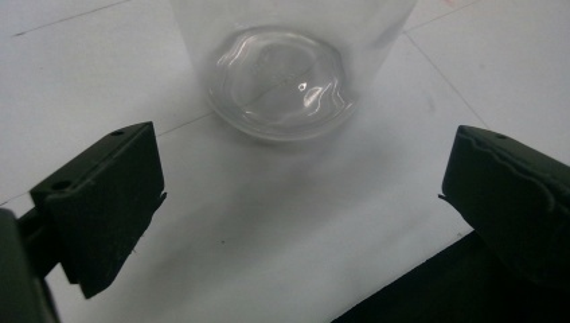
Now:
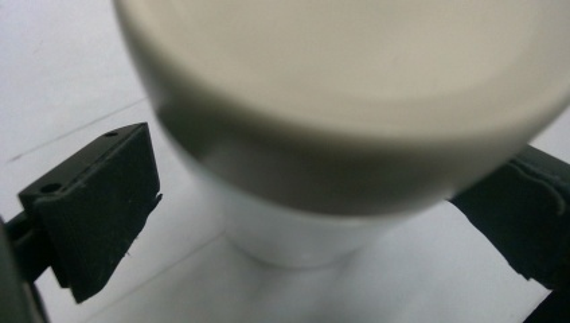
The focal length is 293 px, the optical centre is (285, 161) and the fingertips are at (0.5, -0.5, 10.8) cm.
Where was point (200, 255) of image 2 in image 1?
[187, 129]
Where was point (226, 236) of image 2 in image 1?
[214, 116]
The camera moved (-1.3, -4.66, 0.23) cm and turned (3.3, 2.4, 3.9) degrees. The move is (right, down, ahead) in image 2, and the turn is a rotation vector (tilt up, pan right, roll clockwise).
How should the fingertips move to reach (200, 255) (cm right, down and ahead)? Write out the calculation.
Match in image 1: (187, 129)
Lens distortion: small
With the camera's turn undone = (187, 129) rotated by (-3.3, -2.4, -3.9) degrees = (172, 153)
Parallax in y = 153 - 255 = -102 px
Pixels from centre = 153 - 161 = -8 px
Depth = (focal length * move down - pixels from centre * move ahead) / parallax = (293 * (-4.66) - (-8) * 0.23) / (-102) = (-1365.38 - (-1.84)) / (-102) = -1363.54 / (-102) = 13.4 cm
Right of the camera = (x - centre x) * depth / focal length = (200 - 285) * 13.4 / 293 = -3.9 cm
Down from the camera = (y - centre y) * depth / focal length = (255 - 161) * 13.4 / 293 = 4.3 cm
Offset = (right, down, depth) - fingertips = (-3.9, 4.3, 13.4) - (0.5, -0.5, 10.8) = (-4.4, 4.8, 2.6) cm
Between the fingers? no
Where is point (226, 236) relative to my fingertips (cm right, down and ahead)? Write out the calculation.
Match in image 1: (214, 116)
Lens distortion: small
With the camera's turn undone = (214, 116) rotated by (-3.3, -2.4, -3.9) degrees = (199, 138)
Parallax in y = 138 - 236 = -98 px
Pixels from centre = 138 - 161 = -23 px
Depth = (focal length * move down - pixels from centre * move ahead) / parallax = (293 * (-4.66) - (-23) * 0.23) / (-98) = (-1365.38 - (-5.29)) / (-98) = -1360.09 / (-98) = 13.9 cm
Right of the camera = (x - centre x) * depth / focal length = (226 - 285) * 13.9 / 293 = -2.8 cm
Down from the camera = (y - centre y) * depth / focal length = (236 - 161) * 13.9 / 293 = 3.6 cm
Offset = (right, down, depth) - fingertips = (-2.8, 3.6, 13.9) - (0.5, -0.5, 10.8) = (-3.3, 4.1, 3.1) cm
Between the fingers? no
